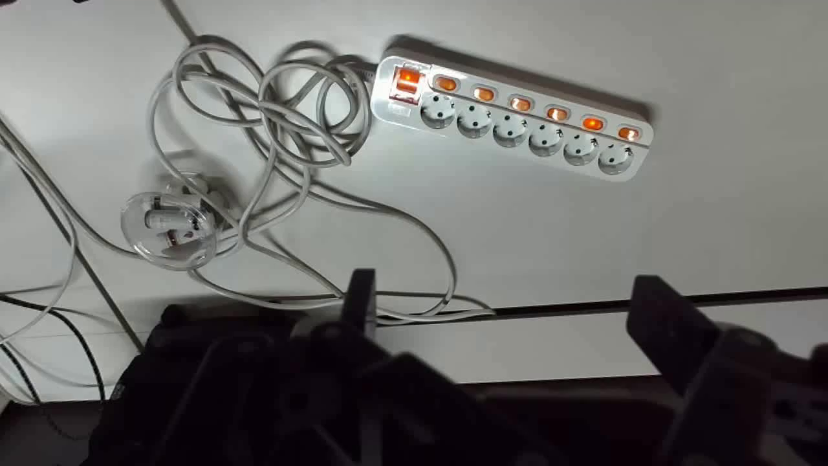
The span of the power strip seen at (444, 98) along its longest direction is 316 mm.
